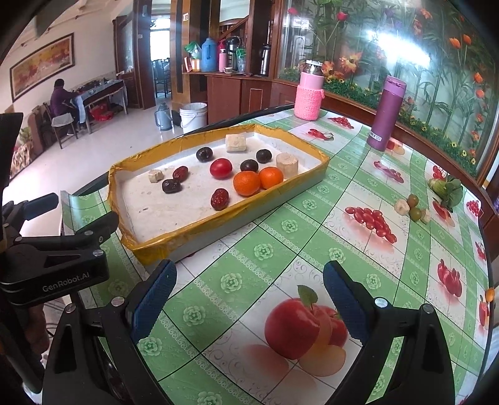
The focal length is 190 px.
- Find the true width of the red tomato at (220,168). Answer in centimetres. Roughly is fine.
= 3
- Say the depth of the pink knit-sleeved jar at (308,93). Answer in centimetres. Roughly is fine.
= 45
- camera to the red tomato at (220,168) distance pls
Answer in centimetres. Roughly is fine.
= 27
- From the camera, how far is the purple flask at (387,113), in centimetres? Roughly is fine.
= 36
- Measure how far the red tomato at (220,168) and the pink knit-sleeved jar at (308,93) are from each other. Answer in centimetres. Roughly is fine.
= 38
